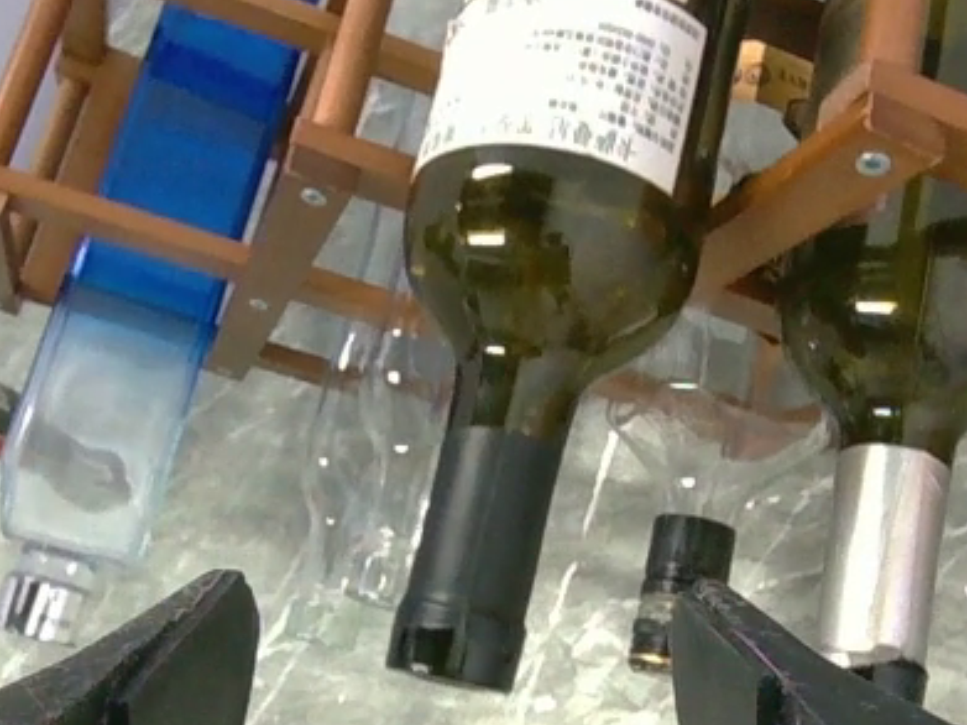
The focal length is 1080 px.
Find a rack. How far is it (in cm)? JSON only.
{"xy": [903, 129], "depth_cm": 22.5}
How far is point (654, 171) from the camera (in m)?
0.241
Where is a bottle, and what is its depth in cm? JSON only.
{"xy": [575, 122], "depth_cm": 23.7}
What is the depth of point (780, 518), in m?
0.445
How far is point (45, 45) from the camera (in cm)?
39.6
